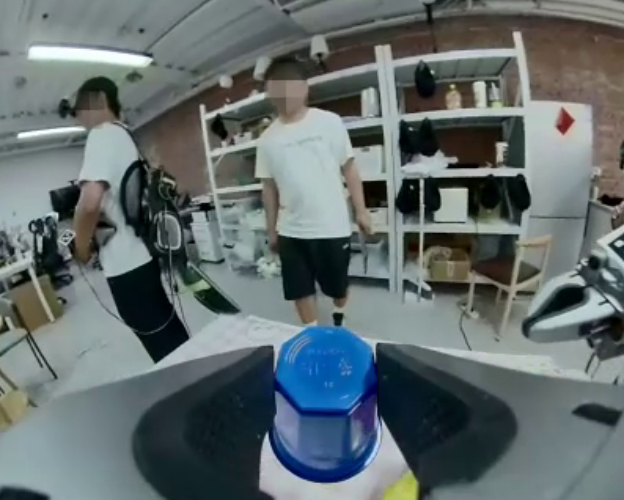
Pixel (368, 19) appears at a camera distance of 169.4cm.
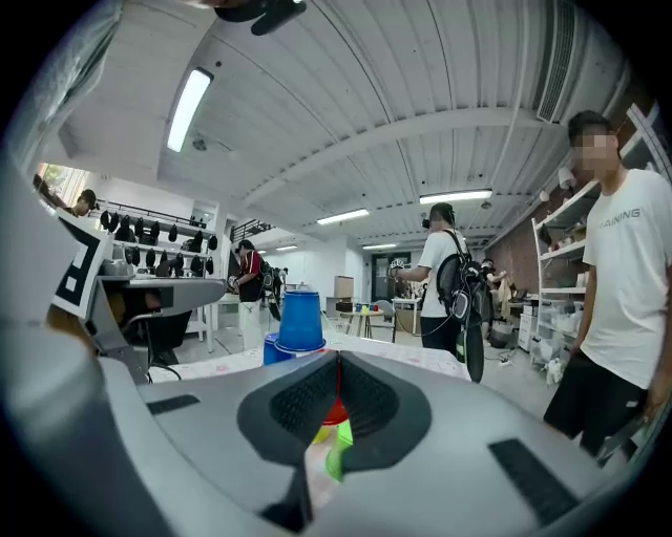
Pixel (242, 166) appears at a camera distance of 208.7cm.
